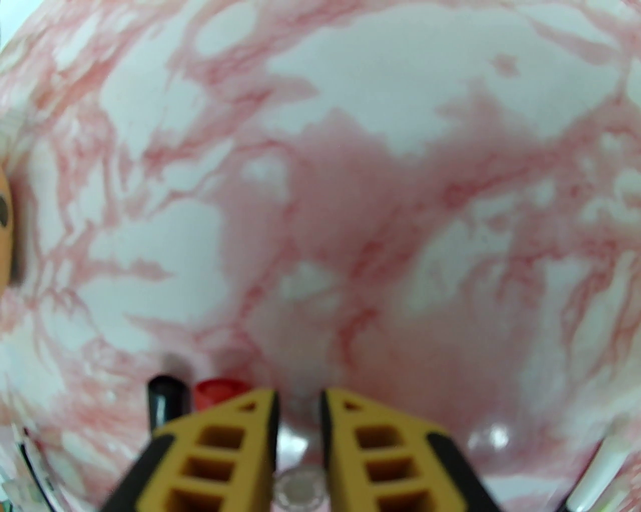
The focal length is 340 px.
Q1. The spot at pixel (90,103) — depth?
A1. 13.5cm

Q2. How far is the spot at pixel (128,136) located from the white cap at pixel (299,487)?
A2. 14.8cm

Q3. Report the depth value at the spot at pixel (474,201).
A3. 8.3cm

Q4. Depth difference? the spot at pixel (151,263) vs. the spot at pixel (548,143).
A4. 4.1cm

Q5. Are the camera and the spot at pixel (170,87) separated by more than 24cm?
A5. Nope

